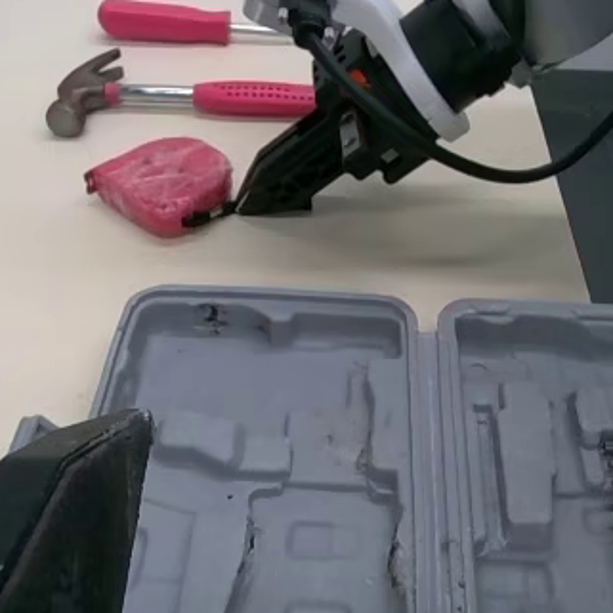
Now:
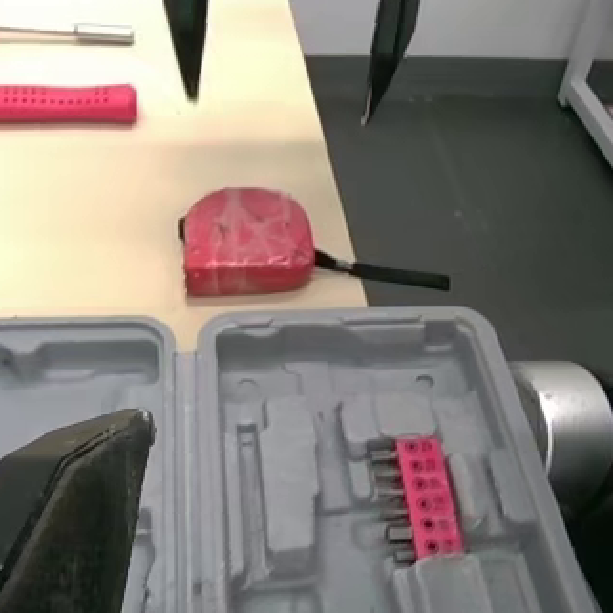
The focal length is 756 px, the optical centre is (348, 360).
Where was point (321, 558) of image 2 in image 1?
[555, 537]
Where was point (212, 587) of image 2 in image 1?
[459, 547]
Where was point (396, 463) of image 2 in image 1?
out of view
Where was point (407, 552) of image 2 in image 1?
out of view
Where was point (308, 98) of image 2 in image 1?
[529, 103]
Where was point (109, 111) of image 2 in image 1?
hidden
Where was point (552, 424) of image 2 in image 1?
out of view
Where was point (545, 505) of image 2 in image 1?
out of view
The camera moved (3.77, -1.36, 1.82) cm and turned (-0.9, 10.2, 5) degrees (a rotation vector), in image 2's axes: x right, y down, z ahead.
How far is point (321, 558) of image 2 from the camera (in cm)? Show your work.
Match in image 1: (555, 537)
Lens distortion: small
Without the rotation = (555, 537) rotated by (0.9, -10.2, -5) degrees = (429, 507)
Parallax in x = 429 - 321 = 108 px
Pixels from centre = 429 - 348 = 81 px
Depth = (focal length * move right - pixels from centre * move ahead) / parallax = (756 * 3.77 - 81 * 1.82) / 108 = (2850.12 - 147.42) / 108 = 2702.7 / 108 = 25.0 cm
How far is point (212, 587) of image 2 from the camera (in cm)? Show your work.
Match in image 1: (459, 547)
Lens distortion: small
Without the rotation = (459, 547) rotated by (0.9, -10.2, -5) degrees = (339, 528)
Parallax in x = 339 - 212 = 127 px
Pixels from centre = 339 - 348 = -9 px
Depth = (focal length * move right - pixels from centre * move ahead) / parallax = (756 * 3.77 - (-9) * 1.82) / 127 = (2850.12 - (-16.38)) / 127 = 2866.5 / 127 = 22.6 cm
